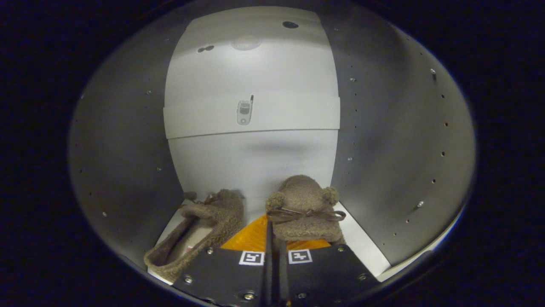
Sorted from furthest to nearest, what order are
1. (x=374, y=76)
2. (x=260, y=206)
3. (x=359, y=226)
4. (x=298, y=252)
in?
(x=260, y=206), (x=359, y=226), (x=374, y=76), (x=298, y=252)

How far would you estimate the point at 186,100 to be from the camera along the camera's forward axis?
195 millimetres

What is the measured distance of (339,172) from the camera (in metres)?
0.252

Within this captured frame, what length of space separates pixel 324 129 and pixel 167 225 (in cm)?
35.8

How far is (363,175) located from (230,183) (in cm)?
24.3

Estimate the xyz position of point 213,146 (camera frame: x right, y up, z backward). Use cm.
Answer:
(-11.4, 2.5, -23.4)

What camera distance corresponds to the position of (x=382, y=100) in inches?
4.83

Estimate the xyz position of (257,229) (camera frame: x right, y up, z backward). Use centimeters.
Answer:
(-1.6, -7.2, -11.0)

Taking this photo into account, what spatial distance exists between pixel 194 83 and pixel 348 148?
30.8cm

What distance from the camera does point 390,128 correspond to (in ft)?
0.400

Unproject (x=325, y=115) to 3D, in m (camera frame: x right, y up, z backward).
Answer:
(0.091, 0.091, -0.233)

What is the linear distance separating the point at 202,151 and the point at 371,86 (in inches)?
11.90

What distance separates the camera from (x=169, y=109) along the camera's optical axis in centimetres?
19.3

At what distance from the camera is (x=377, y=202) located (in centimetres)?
14.7

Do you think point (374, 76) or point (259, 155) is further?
point (259, 155)

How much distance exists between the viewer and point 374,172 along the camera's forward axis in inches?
6.27

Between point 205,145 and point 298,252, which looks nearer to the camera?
point 298,252

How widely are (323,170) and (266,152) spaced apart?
12.7 centimetres

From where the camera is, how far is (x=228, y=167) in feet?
0.827

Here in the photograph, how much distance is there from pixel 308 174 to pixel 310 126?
109 mm

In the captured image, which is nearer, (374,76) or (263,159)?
(374,76)

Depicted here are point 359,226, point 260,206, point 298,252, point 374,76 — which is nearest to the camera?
point 298,252

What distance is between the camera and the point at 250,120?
0.225m
